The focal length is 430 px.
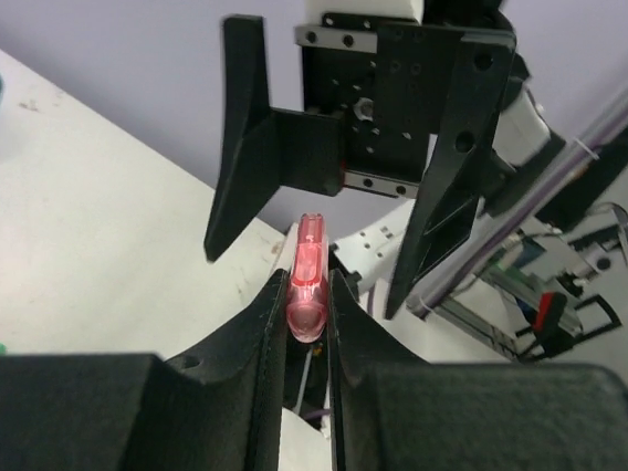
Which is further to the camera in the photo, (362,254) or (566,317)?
(566,317)

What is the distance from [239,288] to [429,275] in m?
0.395

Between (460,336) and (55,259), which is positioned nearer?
(55,259)

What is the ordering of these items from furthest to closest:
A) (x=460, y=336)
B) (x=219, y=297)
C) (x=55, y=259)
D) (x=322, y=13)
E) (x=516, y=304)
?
(x=516, y=304)
(x=460, y=336)
(x=219, y=297)
(x=55, y=259)
(x=322, y=13)

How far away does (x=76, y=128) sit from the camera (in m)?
0.678

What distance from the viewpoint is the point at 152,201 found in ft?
2.143

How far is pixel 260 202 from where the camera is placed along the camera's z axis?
258mm

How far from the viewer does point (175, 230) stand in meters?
0.635

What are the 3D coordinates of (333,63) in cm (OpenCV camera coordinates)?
(1.1, -9.4, 23.3)

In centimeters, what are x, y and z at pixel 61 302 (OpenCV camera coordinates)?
(-25.9, 6.9, 44.9)

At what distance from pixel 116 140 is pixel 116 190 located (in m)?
0.134

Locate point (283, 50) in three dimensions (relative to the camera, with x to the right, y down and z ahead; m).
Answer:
(-0.049, -0.300, 0.693)

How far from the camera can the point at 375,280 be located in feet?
1.734

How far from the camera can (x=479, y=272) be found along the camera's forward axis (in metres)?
0.793

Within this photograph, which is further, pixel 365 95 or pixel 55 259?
pixel 55 259

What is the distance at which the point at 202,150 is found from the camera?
792mm

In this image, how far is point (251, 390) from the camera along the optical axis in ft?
0.221

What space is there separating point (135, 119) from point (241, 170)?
2.110ft

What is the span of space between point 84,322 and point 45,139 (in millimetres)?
319

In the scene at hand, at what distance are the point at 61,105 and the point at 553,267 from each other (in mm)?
1360

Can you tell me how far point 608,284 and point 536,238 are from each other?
1197 millimetres

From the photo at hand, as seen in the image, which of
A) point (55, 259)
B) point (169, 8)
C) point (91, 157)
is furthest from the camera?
point (169, 8)

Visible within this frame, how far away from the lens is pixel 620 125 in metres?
0.627
